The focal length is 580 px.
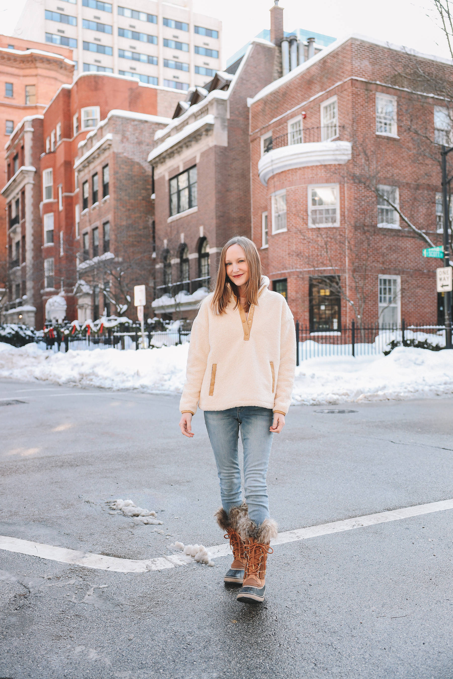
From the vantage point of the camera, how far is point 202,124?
2819 cm

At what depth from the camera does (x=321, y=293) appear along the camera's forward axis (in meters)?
23.1

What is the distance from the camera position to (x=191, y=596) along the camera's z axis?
3291 mm

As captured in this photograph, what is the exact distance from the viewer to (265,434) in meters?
3.33

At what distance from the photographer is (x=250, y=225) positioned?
29.1 m

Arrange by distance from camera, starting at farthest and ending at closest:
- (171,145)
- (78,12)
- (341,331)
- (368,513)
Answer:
(78,12) → (171,145) → (341,331) → (368,513)

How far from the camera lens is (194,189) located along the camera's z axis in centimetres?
3045

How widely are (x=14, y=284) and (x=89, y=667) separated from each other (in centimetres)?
5455

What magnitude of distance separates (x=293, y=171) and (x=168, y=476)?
1923 centimetres

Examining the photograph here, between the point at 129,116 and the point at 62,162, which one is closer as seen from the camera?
the point at 129,116

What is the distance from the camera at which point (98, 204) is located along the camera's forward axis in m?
36.7

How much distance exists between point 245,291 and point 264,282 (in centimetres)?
15

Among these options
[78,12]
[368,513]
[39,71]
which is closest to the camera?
[368,513]

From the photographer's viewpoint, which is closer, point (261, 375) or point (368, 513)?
point (261, 375)

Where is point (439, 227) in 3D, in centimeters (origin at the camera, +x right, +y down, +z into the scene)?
(900, -475, 2461)

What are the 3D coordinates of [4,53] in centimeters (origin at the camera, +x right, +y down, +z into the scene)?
(-2156, -2781, 5647)

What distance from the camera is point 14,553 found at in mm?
3924

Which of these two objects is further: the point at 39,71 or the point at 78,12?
the point at 78,12

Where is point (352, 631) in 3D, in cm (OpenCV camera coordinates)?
(62, 144, 287)

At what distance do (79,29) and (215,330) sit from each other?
82.3 meters

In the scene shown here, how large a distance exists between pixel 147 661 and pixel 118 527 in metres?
1.94

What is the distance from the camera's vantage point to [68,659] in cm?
263

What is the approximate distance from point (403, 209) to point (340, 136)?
395 centimetres
